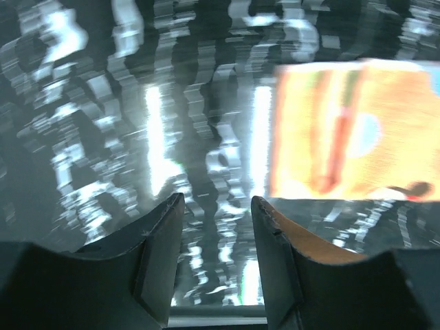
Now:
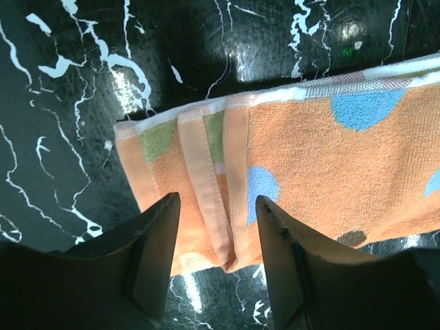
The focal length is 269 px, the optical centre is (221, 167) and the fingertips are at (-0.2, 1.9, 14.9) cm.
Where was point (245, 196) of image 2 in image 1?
[353, 136]
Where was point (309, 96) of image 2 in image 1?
[417, 69]
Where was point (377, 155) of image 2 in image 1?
out of view
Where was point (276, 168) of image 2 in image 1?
[382, 117]
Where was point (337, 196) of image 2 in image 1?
[419, 146]
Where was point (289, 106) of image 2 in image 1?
[402, 73]
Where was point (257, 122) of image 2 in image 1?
[378, 80]
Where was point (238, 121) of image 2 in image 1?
[367, 78]
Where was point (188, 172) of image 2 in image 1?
[320, 111]
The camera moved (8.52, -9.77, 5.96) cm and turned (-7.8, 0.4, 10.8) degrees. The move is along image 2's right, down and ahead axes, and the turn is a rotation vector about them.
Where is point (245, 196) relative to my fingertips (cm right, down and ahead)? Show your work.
Same point in image 1: (353, 136)
Lens distortion: small
Corrected for the turn = (353, 136) rotated by (7.8, -0.4, -10.8) degrees = (343, 73)
Disparity in y = 73 - 196 = -123 px
Pixels from centre = 73 - 167 = -94 px
Depth = (focal length * move down - pixels from centre * move ahead) / disparity = (269 * (-9.77) - (-94) * 5.96) / (-123) = (-2628.13 - (-560.24)) / (-123) = -2067.89 / (-123) = 16.8 cm
Right of the camera = (x - centre x) * depth / focal length = (245 - 221) * 16.8 / 269 = 1.5 cm
Down from the camera = (y - centre y) * depth / focal length = (196 - 167) * 16.8 / 269 = 1.8 cm
Offset = (right, down, depth) - fingertips = (1.5, 1.8, 16.8) - (-0.2, 1.9, 14.9) = (1.7, -0.1, 1.9) cm
Between the fingers? maybe
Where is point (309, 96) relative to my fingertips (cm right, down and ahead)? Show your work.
Same point in image 1: (417, 69)
Lens distortion: small
Corrected for the turn = (417, 69) rotated by (7.8, -0.4, -10.8) degrees = (401, -12)
Disparity in y = -12 - 96 = -108 px
Pixels from centre = -12 - 167 = -179 px
Depth = (focal length * move down - pixels from centre * move ahead) / disparity = (269 * (-9.77) - (-179) * 5.96) / (-108) = (-2628.13 - (-1066.84)) / (-108) = -1561.29 / (-108) = 14.5 cm
Right of the camera = (x - centre x) * depth / focal length = (309 - 221) * 14.5 / 269 = 4.7 cm
Down from the camera = (y - centre y) * depth / focal length = (96 - 167) * 14.5 / 269 = -3.8 cm
Offset = (right, down, depth) - fingertips = (4.7, -3.8, 14.5) - (-0.2, 1.9, 14.9) = (4.9, -5.7, -0.4) cm
Between the fingers? no
